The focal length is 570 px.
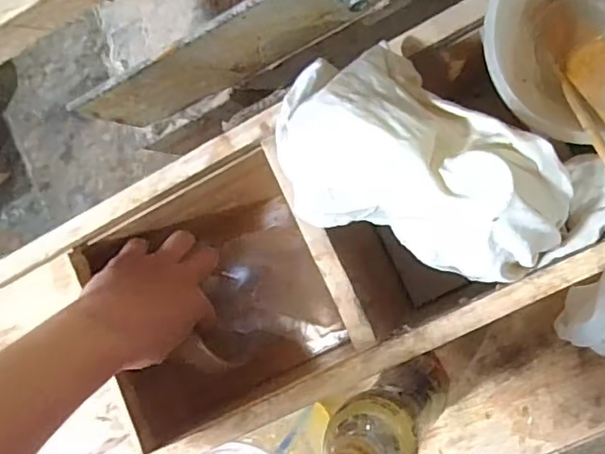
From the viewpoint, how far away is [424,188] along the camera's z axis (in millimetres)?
272

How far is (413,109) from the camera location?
0.956ft

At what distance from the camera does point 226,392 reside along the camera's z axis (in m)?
0.594

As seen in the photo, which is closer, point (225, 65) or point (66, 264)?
point (225, 65)

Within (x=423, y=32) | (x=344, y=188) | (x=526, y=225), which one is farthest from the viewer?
(x=423, y=32)

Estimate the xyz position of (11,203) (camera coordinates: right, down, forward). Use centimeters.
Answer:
(-64.4, -5.7, 145.0)

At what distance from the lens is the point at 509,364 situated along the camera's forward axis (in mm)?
513

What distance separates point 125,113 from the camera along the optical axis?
0.384 m

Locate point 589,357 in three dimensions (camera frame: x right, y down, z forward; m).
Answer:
(0.260, 0.120, 0.482)

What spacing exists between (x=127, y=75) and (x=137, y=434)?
25.3 centimetres

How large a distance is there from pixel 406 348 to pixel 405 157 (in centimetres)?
14.1

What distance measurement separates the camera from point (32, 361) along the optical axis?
0.350m

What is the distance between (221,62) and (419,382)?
276 millimetres

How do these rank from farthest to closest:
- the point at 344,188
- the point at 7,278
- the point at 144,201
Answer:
the point at 7,278 > the point at 144,201 > the point at 344,188

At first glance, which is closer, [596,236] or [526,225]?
[526,225]

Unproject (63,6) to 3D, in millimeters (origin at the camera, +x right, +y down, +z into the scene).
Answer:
(-100, -95, 265)

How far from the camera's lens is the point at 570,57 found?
1.104 ft

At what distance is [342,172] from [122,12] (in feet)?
0.753

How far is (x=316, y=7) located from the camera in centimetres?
33.6

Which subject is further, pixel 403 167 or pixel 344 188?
pixel 344 188

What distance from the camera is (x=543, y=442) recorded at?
0.500 meters

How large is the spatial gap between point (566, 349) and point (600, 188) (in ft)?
0.720

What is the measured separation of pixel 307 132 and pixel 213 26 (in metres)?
0.079
